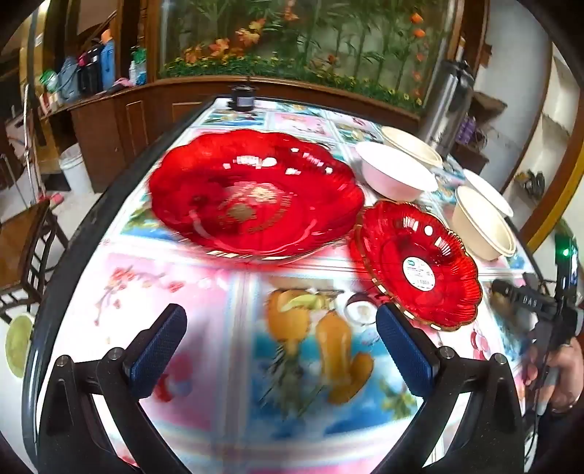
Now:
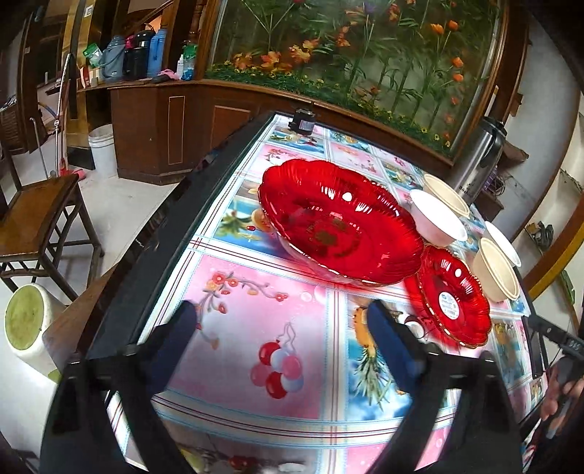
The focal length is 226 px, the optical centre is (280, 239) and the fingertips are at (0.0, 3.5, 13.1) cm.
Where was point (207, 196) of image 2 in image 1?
[124, 193]
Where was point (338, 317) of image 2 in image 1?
[245, 304]
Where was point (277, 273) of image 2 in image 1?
[176, 260]
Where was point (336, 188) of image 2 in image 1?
[257, 155]
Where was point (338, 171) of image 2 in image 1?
[259, 136]
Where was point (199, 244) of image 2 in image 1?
[107, 243]
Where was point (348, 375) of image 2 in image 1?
[254, 378]
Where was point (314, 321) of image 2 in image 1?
[212, 311]
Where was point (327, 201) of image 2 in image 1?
[248, 171]
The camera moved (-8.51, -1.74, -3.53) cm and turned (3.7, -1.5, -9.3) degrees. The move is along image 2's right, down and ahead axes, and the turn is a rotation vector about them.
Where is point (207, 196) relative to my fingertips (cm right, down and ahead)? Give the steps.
In image 1: (124, 193)
Lens distortion: too large to triangulate
Depth ~ 26.9 cm
Right of the camera ~ -9.1 cm
Down from the camera ~ -5.4 cm
From the fingertips = (right, down, depth) - fingertips = (-9.1, -5.4, 26.9) - (0.0, 3.5, 13.1) = (-9.1, -8.9, 13.8) cm
Between the fingers? no
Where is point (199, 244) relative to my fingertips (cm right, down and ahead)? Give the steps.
In image 1: (107, 243)
Lens distortion: too large to triangulate
Depth ~ 21.5 cm
Right of the camera ~ -8.1 cm
Down from the camera ~ 0.5 cm
From the fingertips = (right, down, depth) - fingertips = (-8.1, 0.5, 21.5) - (0.0, 3.5, 13.1) = (-8.1, -3.0, 8.4) cm
Between the fingers? no
